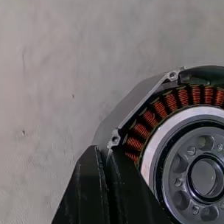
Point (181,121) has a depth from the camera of 4.4 inches.
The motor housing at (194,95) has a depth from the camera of 4.6 inches.
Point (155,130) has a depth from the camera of 4.3 inches.
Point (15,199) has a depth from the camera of 5.8 inches.
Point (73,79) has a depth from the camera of 6.6 inches.
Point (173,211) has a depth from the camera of 4.4 inches.
